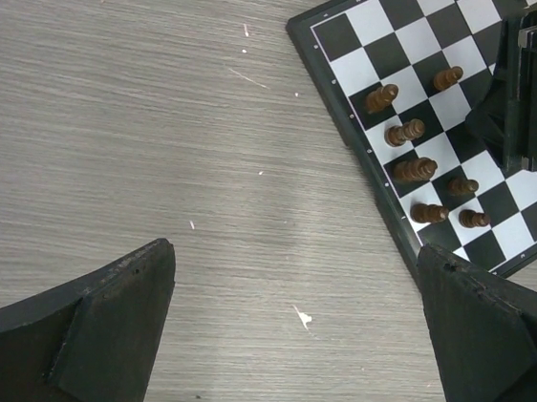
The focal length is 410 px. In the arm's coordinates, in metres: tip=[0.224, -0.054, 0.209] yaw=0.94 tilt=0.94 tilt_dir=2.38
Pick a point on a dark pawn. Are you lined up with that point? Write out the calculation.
Dark pawn: at (475, 220)
Where the gripper would land, going straight down: (255, 233)
Offset right in the picture ≈ 0.174 m
Offset up in the picture ≈ 0.011 m
Picture right, in the arm's axes = (cos(yaw), sin(yaw)) = (cos(0.94), sin(0.94)) = (0.590, 0.808)
Picture up, in the arm's axes = (-sin(yaw), cos(yaw)) = (-0.808, 0.590)
Move = offset right × picture right + offset up × picture up = 0.174 × (0.590, 0.808) + 0.011 × (-0.808, 0.590) = (0.094, 0.147) m
Target = tip + move = (0.224, -0.054) + (0.094, 0.147) = (0.318, 0.093) m
Length of the move = √(0.094² + 0.147²) = 0.174 m
Lined up (within 0.02 m)? 0.174 ≥ 0.02, so no
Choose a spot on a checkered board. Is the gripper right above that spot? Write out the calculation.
Checkered board: at (413, 25)
Where the gripper would land, going straight down: (255, 233)
Offset right in the picture ≈ 0.130 m
Offset up in the picture ≈ 0.175 m
Picture right, in the arm's axes = (cos(yaw), sin(yaw)) = (cos(0.94), sin(0.94)) = (0.590, 0.808)
Picture up, in the arm's axes = (-sin(yaw), cos(yaw)) = (-0.808, 0.590)
Move = offset right × picture right + offset up × picture up = 0.130 × (0.590, 0.808) + 0.175 × (-0.808, 0.590) = (-0.065, 0.208) m
Target = tip + move = (0.224, -0.054) + (-0.065, 0.208) = (0.159, 0.154) m
Length of the move = √((-0.065)² + 0.208²) = 0.218 m
Lined up (within 0.02 m)? 0.218 ≥ 0.02, so no
